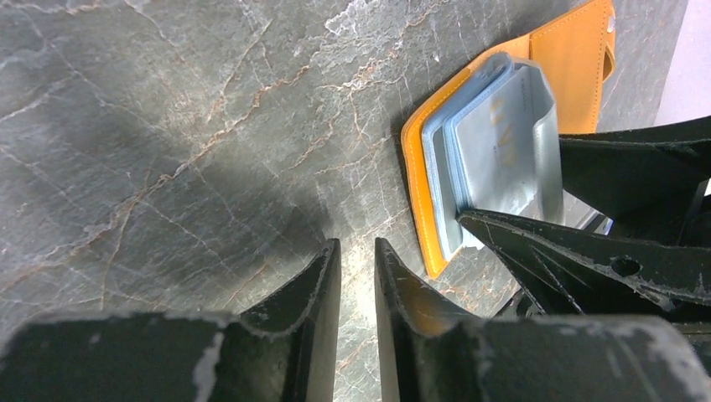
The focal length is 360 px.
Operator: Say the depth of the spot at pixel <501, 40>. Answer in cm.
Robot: I'd say 19.1 centimeters.
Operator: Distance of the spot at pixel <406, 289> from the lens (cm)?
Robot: Looks like 9.1 centimeters.
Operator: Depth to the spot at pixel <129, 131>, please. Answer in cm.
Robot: Somewhere near 9.3 centimeters.
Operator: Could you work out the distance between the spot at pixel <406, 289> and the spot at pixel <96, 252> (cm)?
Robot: The distance is about 8.3 centimeters.
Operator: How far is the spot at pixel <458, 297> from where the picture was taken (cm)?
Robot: Approximately 25.0 centimeters.
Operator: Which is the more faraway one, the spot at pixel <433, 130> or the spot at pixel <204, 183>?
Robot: That would be the spot at pixel <433, 130>.
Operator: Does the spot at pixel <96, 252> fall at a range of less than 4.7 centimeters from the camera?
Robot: no
